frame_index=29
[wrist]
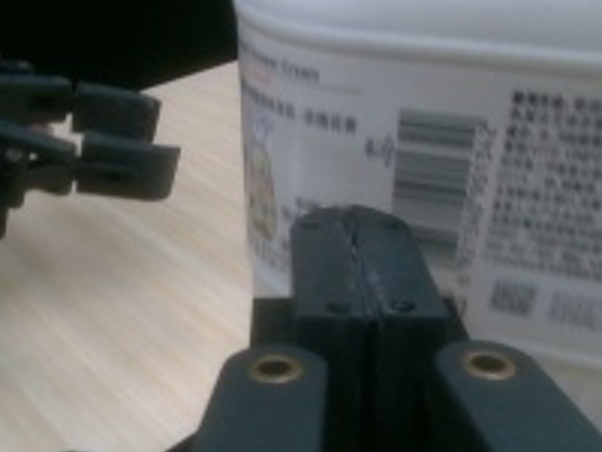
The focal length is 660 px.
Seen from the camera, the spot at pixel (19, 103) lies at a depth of 280mm.
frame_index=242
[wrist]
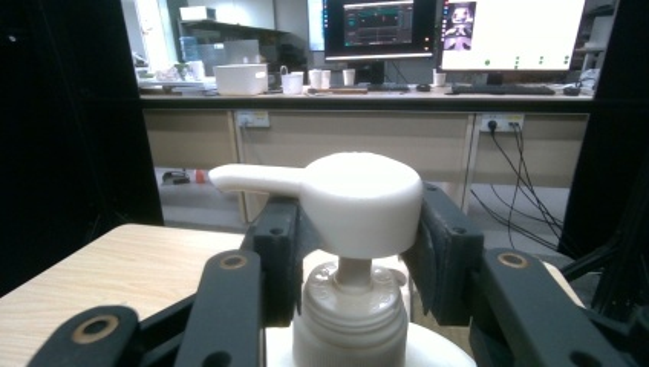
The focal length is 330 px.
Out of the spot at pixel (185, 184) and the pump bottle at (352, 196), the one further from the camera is the spot at pixel (185, 184).
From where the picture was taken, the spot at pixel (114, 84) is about 1272mm away.
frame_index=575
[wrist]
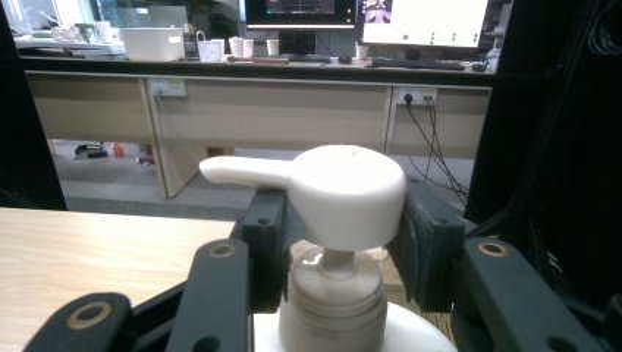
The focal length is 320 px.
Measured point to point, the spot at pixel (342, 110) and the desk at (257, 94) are 428mm apart.
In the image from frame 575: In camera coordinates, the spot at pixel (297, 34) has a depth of 1944mm.
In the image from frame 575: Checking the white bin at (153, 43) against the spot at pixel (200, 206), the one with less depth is the white bin at (153, 43).
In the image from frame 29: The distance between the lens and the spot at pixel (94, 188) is 260mm.
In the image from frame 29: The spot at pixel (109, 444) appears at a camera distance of 230mm.
